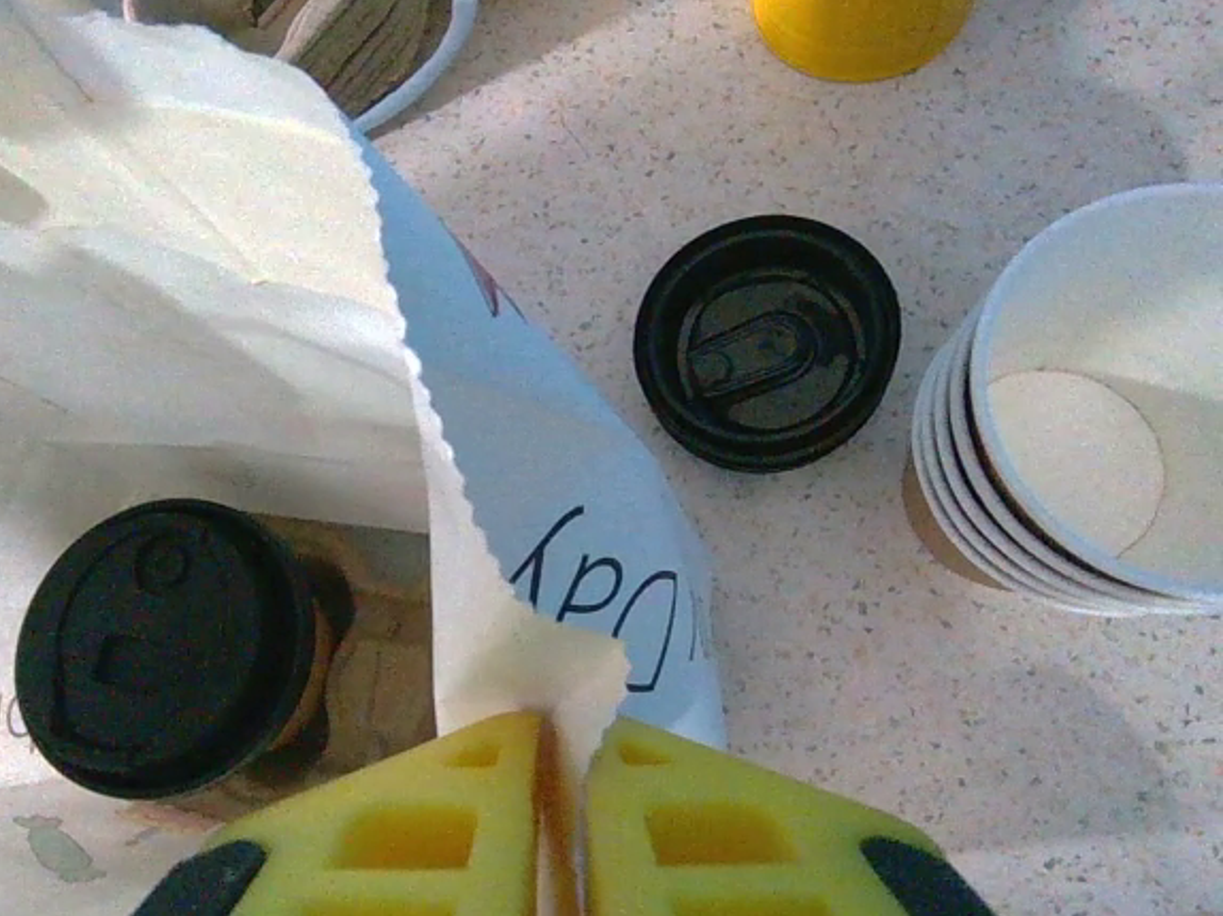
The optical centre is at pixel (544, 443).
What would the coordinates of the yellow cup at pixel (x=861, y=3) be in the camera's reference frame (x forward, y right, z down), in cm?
30.7, 11.8, -16.3
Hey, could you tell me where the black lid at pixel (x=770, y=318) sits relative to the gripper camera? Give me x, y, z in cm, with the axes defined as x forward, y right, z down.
30.7, 8.3, -4.6
